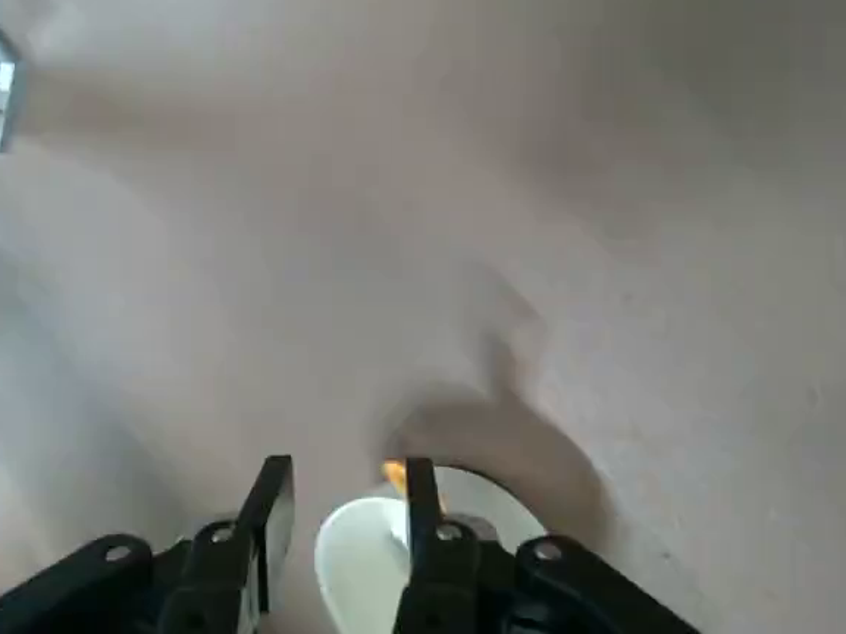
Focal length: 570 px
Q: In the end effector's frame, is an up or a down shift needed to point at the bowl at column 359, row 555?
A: Down.
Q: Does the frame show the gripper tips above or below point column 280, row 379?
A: Below.
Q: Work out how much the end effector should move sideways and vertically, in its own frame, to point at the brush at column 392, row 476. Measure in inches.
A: Right by 0.5 inches, down by 1.5 inches.
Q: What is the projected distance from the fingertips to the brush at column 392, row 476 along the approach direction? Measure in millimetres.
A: Around 87 millimetres.
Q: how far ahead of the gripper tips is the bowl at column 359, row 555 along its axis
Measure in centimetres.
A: Around 11.3 centimetres.
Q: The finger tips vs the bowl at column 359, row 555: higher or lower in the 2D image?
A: Higher.
